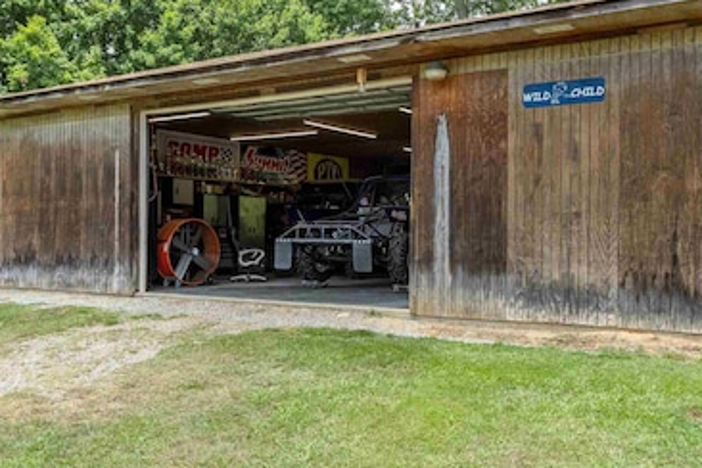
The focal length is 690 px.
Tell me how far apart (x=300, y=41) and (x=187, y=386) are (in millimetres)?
17542

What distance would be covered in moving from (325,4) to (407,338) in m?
19.8

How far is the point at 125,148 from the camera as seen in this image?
1000 centimetres

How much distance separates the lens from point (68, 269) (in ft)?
35.2

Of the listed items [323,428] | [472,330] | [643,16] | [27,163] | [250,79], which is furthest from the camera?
[27,163]

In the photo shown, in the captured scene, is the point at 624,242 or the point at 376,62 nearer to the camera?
the point at 624,242

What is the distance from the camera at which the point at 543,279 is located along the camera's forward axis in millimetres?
6417

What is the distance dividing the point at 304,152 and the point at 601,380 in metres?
10.8

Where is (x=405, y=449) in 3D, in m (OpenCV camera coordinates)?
(0.28, 1.08, 3.46)

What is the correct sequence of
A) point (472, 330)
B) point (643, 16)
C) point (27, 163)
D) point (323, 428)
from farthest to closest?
point (27, 163) > point (472, 330) > point (643, 16) > point (323, 428)

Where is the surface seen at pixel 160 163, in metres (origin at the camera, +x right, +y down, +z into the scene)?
(-2.89, -1.07, 10.98)

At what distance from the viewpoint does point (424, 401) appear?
4244mm

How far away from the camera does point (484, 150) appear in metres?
6.79

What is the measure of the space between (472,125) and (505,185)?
71cm

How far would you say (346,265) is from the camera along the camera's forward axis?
11.6 meters

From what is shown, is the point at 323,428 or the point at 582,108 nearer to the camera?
the point at 323,428

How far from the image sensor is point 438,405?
4.15m

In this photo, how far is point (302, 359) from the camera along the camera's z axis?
18.1 ft

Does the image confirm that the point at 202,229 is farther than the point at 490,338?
Yes

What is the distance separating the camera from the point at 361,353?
5.62m

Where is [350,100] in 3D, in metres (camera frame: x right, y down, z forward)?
(0.01, -1.81, 9.47)

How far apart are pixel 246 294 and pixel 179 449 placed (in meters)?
6.24

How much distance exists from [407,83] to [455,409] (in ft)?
14.3
